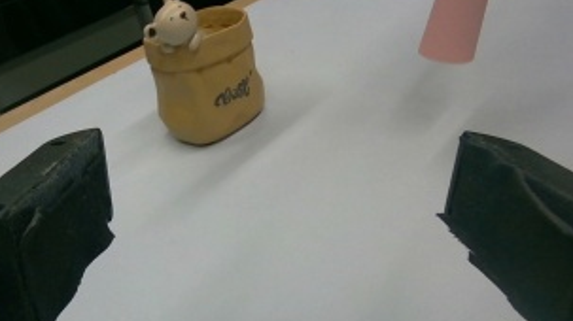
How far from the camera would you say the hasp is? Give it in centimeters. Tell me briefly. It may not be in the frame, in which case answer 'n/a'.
n/a
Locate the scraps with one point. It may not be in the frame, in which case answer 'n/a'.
n/a
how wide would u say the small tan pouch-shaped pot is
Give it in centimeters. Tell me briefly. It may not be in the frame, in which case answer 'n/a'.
Measured across, the small tan pouch-shaped pot comes to 7.5 cm.
